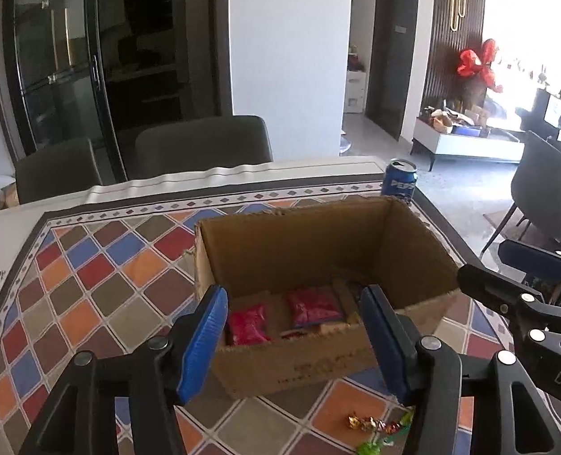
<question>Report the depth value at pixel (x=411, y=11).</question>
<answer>197.2cm</answer>
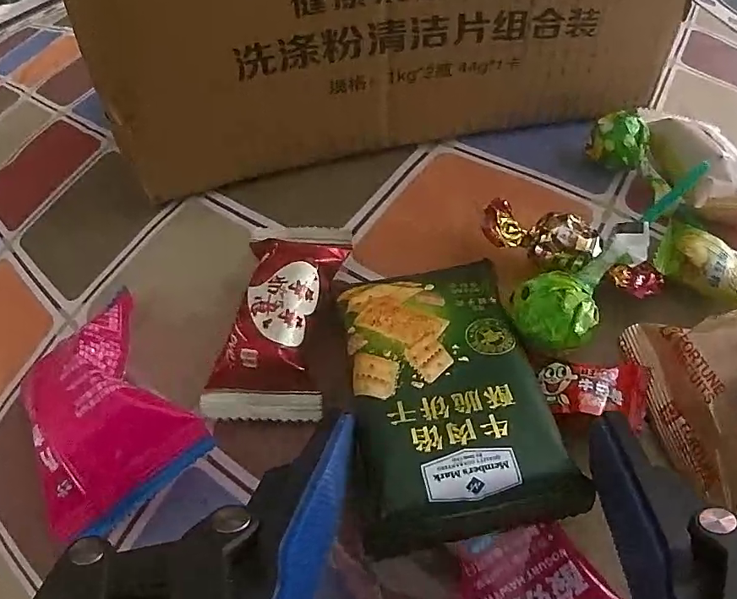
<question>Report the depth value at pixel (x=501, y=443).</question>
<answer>10.7cm</answer>
